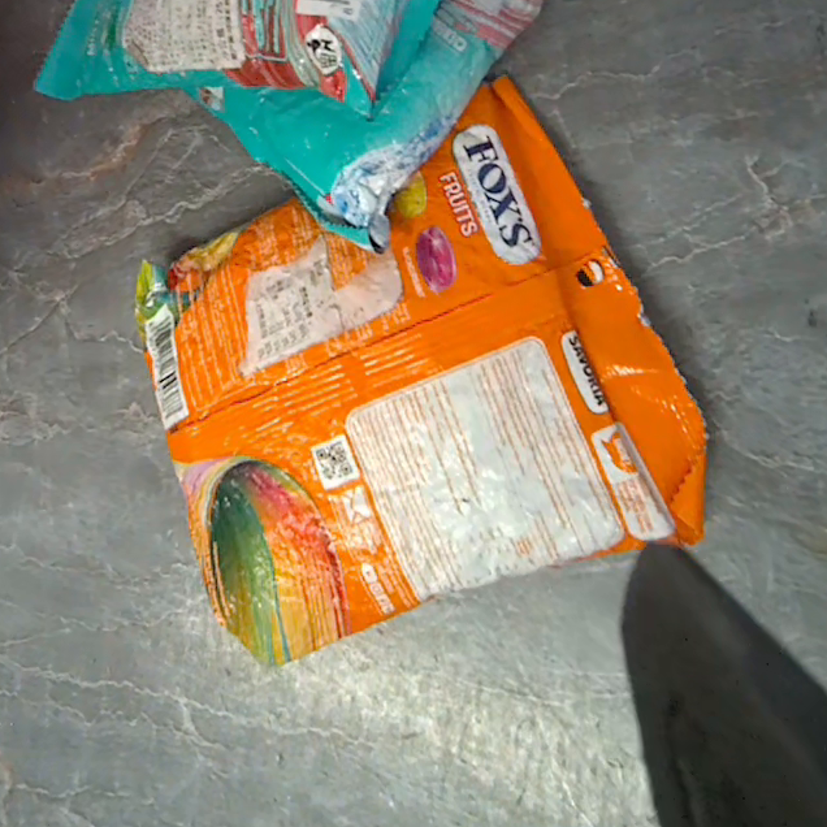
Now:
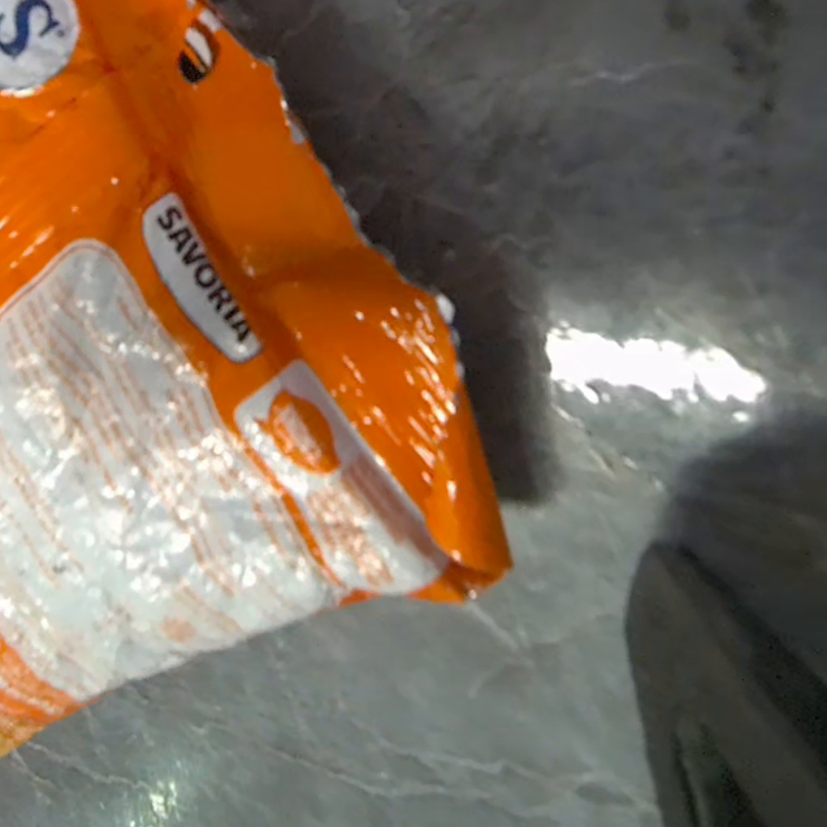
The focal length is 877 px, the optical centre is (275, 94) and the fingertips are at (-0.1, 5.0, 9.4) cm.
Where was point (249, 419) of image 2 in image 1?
[597, 440]
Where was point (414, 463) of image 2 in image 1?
[672, 478]
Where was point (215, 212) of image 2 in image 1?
[591, 345]
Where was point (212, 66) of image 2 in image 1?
[599, 282]
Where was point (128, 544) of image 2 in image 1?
[514, 491]
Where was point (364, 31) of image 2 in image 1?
[669, 290]
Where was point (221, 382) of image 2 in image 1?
[585, 421]
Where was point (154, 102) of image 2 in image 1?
[571, 288]
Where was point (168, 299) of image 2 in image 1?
[568, 376]
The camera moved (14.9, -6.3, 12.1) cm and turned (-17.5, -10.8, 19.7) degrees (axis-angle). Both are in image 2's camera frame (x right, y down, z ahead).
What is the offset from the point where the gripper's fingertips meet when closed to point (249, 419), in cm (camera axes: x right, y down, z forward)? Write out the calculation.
Match in image 1: (597, 440)
Lens distortion: small
With the camera's turn undone = (597, 440) rotated by (17.5, 10.8, -19.7) degrees = (836, 19)
Parallax in x = 836 − 249 = 587 px
Pixels from centre = 836 − 275 = 561 px
Depth = (focal length × move right − pixels from centre × move ahead) / parallax = (877 × 14.9 − 561 × 12.1) / 587 = (13067.3 − 6788.1) / 587 = 6279.2 / 587 = 10.7 cm
Right of the camera ≈ -0.3 cm
Down from the camera ≈ 3.7 cm
From the fingertips = (right, down, depth) − fingertips = (-0.3, 3.7, 10.7) − (-0.1, 5.0, 9.4) = (-0.2, -1.3, 1.3) cm
Between the fingers? no
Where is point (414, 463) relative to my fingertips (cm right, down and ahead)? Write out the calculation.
Match in image 1: (672, 478)
Lens distortion: small
With the camera's turn undone = (672, 478) rotated by (17.5, 10.8, -19.7) degrees = (928, 30)
Parallax in x = 928 − 414 = 514 px
Pixels from centre = 928 − 275 = 653 px
Depth = (focal length × move right − pixels from centre × move ahead) / parallax = (877 × 14.9 − 653 × 12.1) / 514 = (13067.3 − 7901.3) / 514 = 5166 / 514 = 10.1 cm
Right of the camera ≈ 1.6 cm
Down from the camera ≈ 4.0 cm
From the fingertips = (right, down, depth) − fingertips = (1.6, 4.0, 10.1) − (-0.1, 5.0, 9.4) = (1.7, -1.0, 0.7) cm
Between the fingers? maybe
